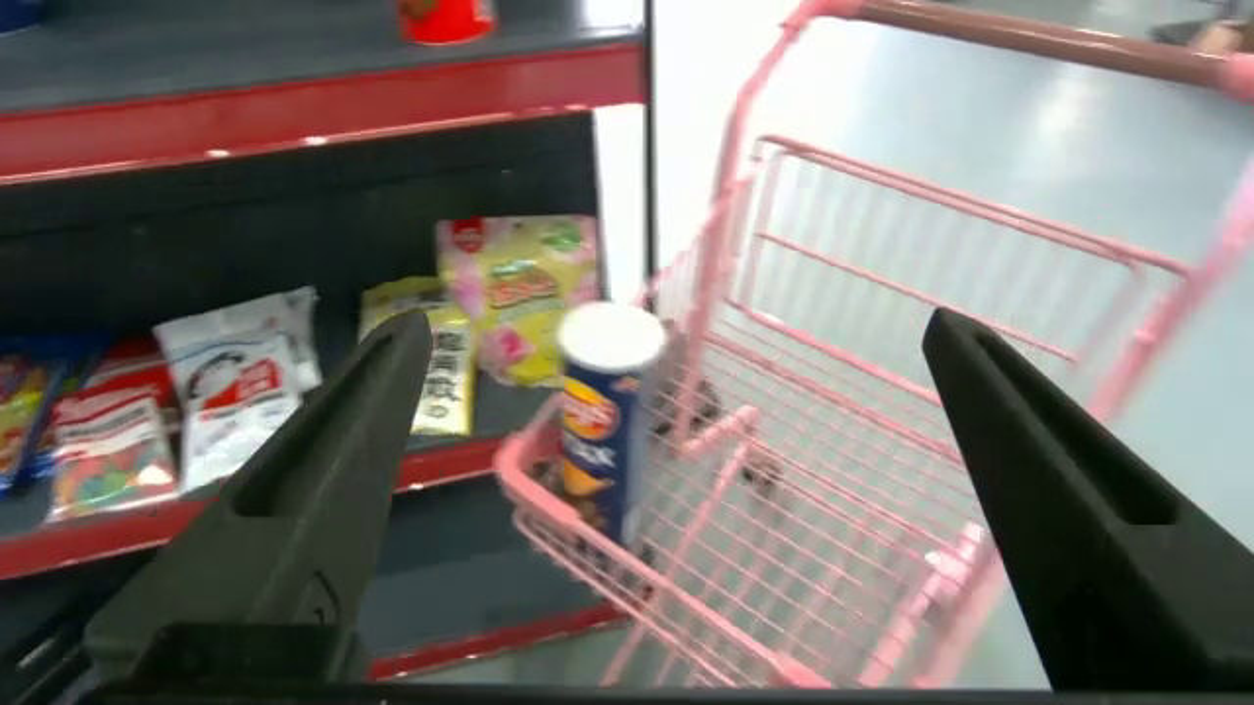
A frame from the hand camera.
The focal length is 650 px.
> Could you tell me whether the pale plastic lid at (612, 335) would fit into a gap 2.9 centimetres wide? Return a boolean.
false
